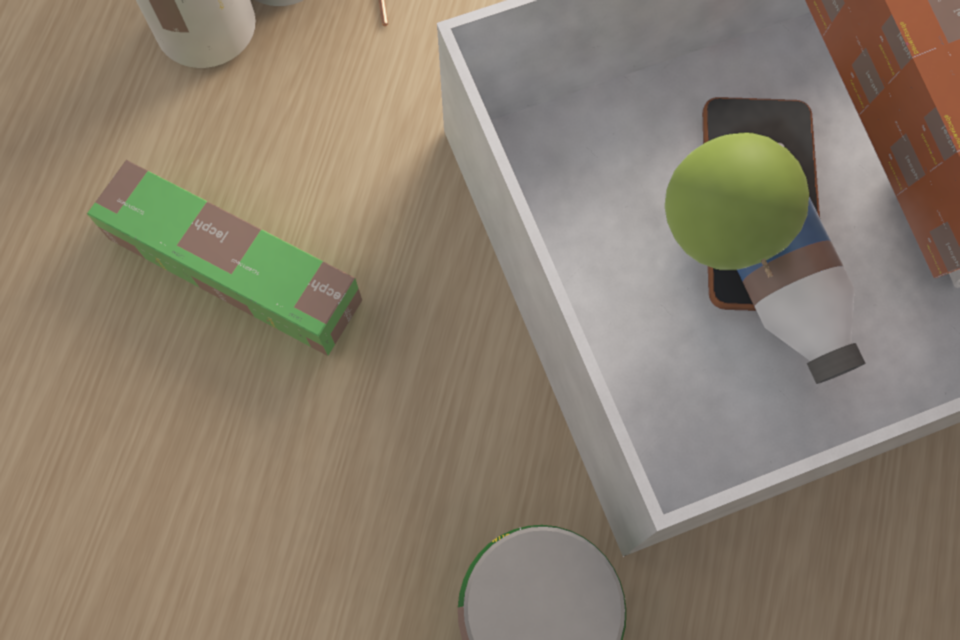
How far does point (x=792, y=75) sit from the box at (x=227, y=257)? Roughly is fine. about 16 inches
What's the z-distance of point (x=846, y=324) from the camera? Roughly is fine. about 23 inches
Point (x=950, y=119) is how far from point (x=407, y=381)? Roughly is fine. about 13 inches
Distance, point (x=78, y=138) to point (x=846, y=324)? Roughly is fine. about 20 inches
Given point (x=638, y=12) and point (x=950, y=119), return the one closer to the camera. point (x=950, y=119)
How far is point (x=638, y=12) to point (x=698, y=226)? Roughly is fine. about 7 inches
